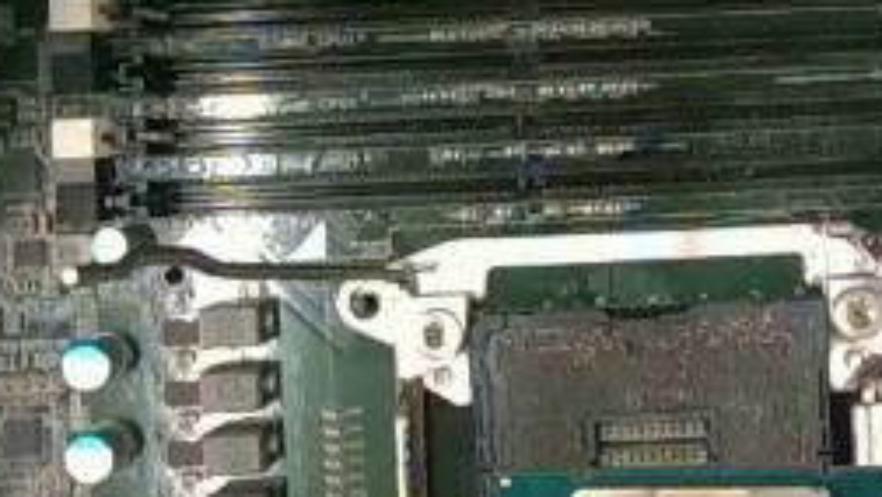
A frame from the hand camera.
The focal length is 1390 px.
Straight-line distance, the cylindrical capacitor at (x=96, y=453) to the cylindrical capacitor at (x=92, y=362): 1.5 cm.
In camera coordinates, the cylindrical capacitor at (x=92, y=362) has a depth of 22.7 cm.
